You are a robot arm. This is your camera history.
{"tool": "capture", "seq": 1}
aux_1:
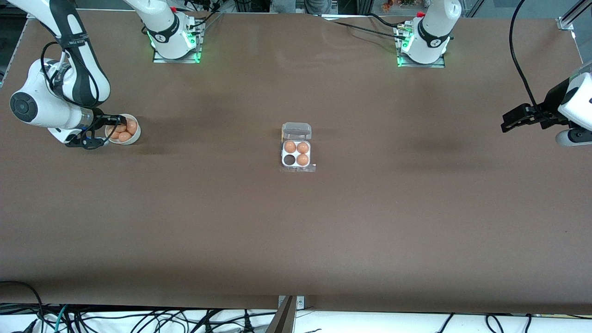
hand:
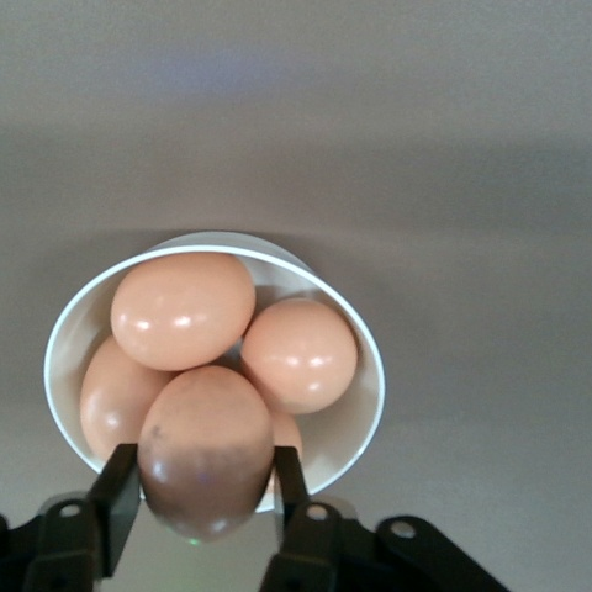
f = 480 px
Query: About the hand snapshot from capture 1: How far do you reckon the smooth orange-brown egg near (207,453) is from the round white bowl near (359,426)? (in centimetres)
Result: 6.9
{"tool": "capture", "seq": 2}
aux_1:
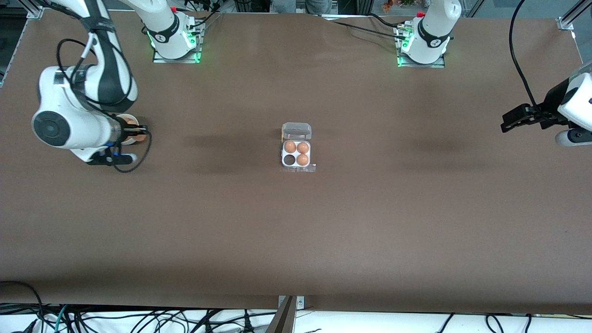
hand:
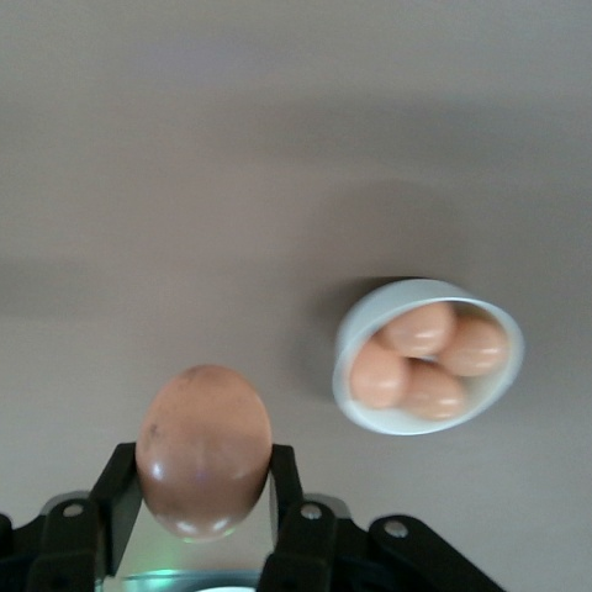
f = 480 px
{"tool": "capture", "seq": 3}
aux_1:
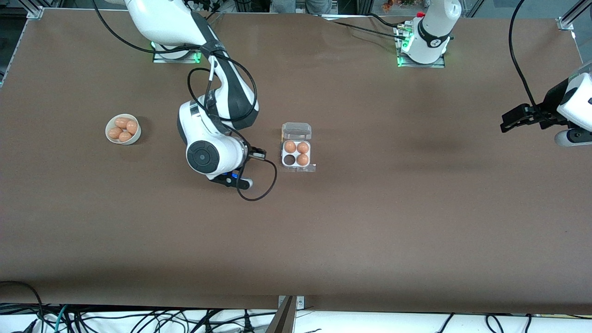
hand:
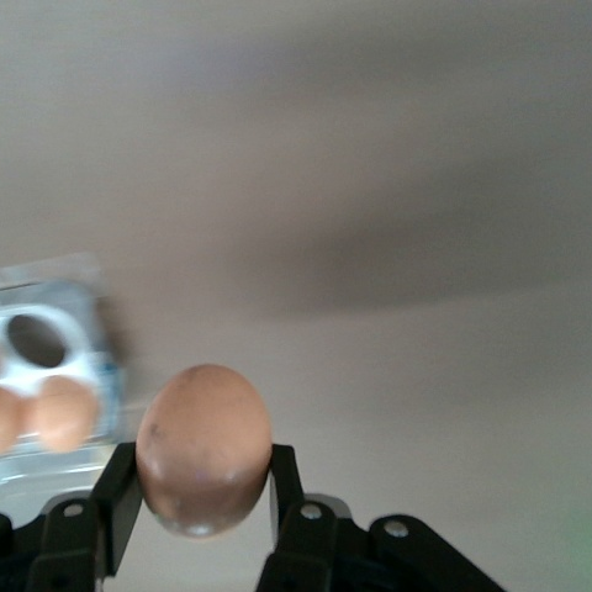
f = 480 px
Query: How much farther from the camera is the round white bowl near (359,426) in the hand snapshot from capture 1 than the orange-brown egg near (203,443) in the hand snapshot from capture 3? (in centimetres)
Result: 4.1
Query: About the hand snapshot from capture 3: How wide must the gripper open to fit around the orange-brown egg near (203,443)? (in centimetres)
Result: 4.1
